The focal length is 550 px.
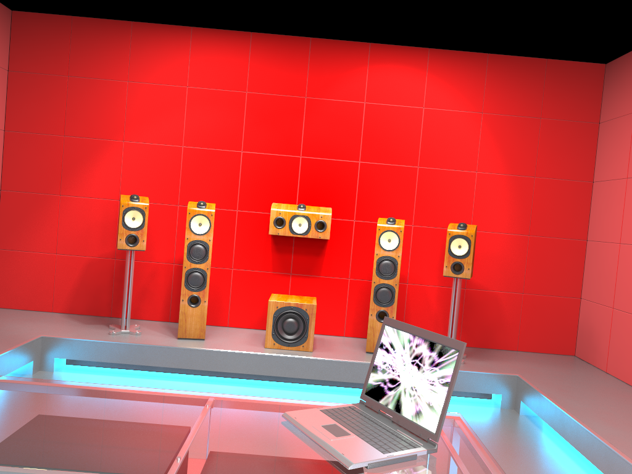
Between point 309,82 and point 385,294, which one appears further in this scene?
point 309,82

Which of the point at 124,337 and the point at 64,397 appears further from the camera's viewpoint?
the point at 124,337

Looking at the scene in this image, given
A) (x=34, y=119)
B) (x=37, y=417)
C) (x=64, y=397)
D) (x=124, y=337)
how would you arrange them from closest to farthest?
(x=37, y=417)
(x=64, y=397)
(x=124, y=337)
(x=34, y=119)

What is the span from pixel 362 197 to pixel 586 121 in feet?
6.58

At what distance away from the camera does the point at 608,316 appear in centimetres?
425

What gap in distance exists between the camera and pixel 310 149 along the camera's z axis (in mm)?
4629

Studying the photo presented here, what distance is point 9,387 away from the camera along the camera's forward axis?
1604mm

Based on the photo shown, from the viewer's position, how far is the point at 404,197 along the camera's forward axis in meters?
4.65

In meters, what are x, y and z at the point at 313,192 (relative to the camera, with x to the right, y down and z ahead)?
(-0.02, -0.38, 4.64)

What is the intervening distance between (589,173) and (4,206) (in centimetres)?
497

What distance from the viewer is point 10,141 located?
15.1ft

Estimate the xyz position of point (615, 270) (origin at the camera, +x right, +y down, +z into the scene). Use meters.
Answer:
(2.31, 0.26, 4.21)

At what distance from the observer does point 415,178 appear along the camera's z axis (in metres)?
4.64

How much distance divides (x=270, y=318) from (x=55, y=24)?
3045 mm

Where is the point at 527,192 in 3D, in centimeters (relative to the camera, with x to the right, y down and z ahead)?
(180, -38, 466)

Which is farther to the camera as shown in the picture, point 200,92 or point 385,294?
point 200,92

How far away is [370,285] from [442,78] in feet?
6.07

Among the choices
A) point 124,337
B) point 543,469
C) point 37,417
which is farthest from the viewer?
point 124,337

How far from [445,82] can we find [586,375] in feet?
8.43

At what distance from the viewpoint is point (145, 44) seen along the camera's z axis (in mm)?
4580

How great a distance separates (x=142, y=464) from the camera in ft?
3.95

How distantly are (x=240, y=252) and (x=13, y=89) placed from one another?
7.65 feet

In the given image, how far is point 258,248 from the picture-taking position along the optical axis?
466 cm
